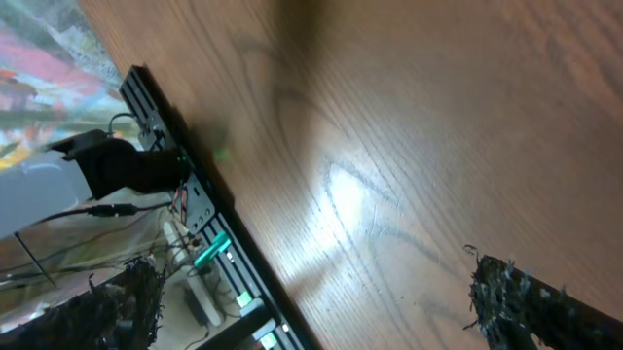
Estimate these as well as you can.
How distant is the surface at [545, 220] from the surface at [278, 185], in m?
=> About 0.285 m.
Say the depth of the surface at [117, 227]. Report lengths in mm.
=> About 1686 mm.
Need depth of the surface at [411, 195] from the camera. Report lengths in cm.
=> About 33.0 cm.
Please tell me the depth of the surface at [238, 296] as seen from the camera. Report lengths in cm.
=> About 44.1 cm.
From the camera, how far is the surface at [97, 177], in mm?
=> About 363 mm.
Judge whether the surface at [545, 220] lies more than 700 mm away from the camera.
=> No.
